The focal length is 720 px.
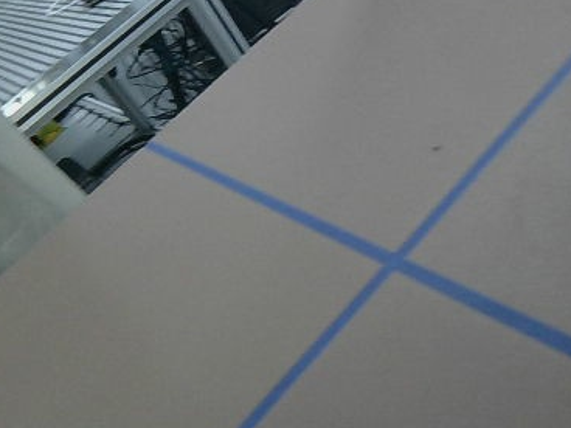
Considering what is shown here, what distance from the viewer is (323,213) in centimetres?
51.7

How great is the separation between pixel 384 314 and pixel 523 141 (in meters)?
0.149

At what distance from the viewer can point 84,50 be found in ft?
3.928

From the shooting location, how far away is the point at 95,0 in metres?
1.350

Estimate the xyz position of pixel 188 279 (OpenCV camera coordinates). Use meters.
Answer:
(-0.072, 0.049, 0.548)

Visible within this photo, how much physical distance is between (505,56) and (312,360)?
10.87 inches

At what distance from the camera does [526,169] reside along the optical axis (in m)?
0.442

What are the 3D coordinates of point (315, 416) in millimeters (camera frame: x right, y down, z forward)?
(17, 110, 400)

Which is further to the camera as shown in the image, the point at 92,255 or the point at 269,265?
the point at 92,255

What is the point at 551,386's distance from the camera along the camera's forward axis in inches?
13.34

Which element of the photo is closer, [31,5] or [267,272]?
[267,272]

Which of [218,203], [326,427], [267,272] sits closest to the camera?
[326,427]

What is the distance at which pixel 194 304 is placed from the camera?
20.59 inches

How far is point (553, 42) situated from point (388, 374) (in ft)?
0.934

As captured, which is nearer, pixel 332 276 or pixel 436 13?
pixel 332 276

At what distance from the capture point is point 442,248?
0.433 m

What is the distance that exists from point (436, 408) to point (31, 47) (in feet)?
3.902

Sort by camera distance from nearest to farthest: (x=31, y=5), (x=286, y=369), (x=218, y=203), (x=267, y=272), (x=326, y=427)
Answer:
(x=326, y=427), (x=286, y=369), (x=267, y=272), (x=218, y=203), (x=31, y=5)

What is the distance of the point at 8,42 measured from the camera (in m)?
1.448

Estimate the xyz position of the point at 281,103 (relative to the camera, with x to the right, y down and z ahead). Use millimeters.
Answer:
(-4, -102, 661)

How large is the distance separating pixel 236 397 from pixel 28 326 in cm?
25.7

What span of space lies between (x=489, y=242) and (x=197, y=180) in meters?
0.301

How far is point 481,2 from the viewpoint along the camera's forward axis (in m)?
0.603
